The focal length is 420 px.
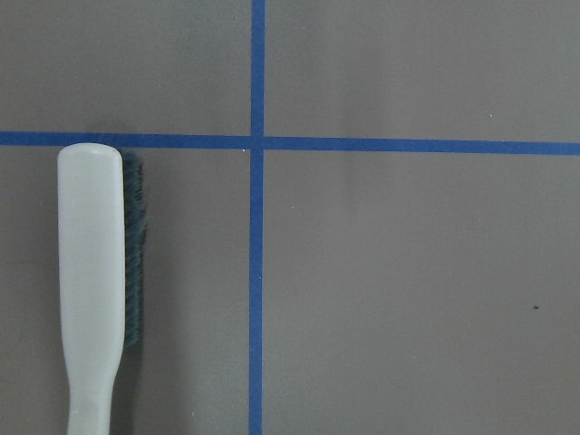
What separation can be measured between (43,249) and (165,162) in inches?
4.24

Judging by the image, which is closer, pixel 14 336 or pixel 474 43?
pixel 14 336

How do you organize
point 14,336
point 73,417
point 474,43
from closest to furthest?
point 73,417 → point 14,336 → point 474,43

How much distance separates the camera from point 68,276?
0.256 m

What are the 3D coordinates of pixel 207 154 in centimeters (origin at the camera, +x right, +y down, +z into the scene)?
(-6.2, -4.6, 31.1)

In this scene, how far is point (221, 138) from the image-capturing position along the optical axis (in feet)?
1.022

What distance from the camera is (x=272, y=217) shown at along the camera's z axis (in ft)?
1.043

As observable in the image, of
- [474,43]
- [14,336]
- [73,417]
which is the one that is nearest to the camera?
[73,417]

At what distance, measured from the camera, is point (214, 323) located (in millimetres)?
317

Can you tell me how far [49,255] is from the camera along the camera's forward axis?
30.4cm

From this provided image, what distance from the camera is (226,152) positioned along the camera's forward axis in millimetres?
313

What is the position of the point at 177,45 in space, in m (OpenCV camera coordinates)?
(-0.083, -0.124, 0.306)

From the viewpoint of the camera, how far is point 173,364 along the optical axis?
315 mm

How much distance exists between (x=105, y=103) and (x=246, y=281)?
0.166m

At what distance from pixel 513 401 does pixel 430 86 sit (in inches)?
10.40

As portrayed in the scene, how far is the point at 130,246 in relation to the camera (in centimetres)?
30.3

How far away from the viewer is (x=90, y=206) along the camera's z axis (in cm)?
25.5

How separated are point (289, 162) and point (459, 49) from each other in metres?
0.160

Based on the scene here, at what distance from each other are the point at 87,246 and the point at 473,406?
316 millimetres

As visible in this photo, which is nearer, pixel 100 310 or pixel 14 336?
pixel 100 310

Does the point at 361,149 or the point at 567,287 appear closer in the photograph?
the point at 361,149

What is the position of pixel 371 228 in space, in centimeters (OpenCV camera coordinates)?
(6.2, 1.0, 32.6)

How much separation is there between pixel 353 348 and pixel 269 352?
66 mm
